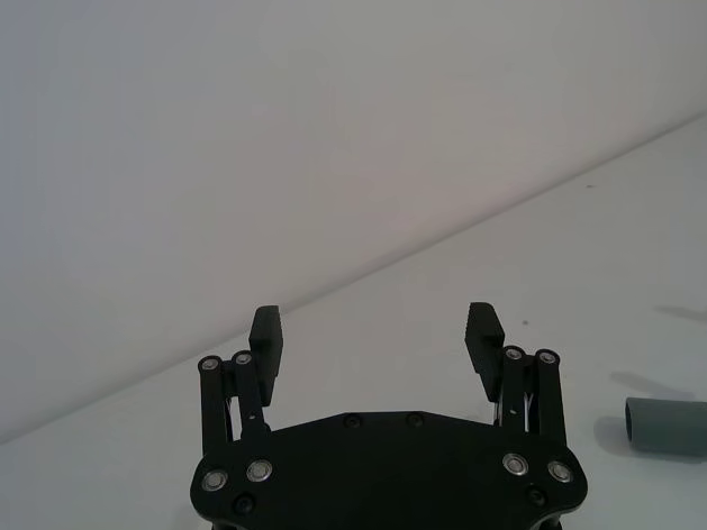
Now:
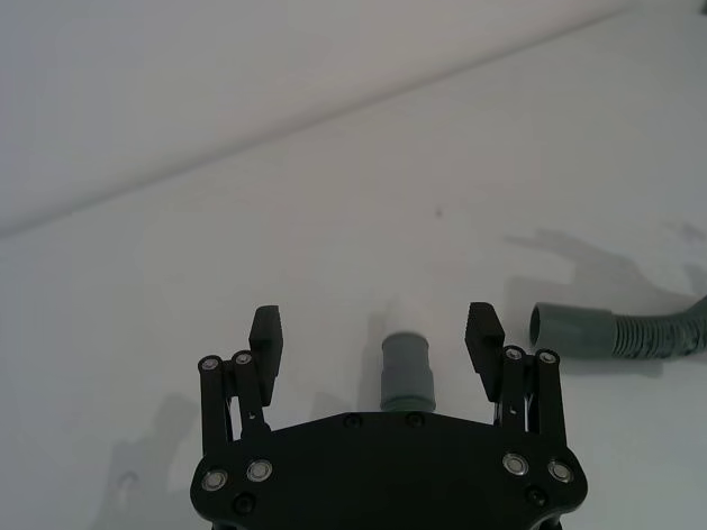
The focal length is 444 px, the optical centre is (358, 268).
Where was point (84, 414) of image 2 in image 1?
hidden
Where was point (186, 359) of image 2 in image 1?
hidden
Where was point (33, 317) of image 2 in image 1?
[183, 420]
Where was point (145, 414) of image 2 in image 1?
hidden
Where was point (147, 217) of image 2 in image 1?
hidden
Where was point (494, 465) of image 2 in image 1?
on the gripper
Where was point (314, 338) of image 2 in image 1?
hidden
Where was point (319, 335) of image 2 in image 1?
hidden
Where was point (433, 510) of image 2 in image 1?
on the gripper
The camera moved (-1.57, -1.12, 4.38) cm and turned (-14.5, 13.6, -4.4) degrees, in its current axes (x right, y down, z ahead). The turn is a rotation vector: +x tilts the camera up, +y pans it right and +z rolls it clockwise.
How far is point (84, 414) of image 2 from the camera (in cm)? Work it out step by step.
Match in image 1: hidden, so can't triangulate
Depth ≈ 25.9 cm
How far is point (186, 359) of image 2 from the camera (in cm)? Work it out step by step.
Match in image 1: hidden, so can't triangulate
Depth ≈ 29.1 cm
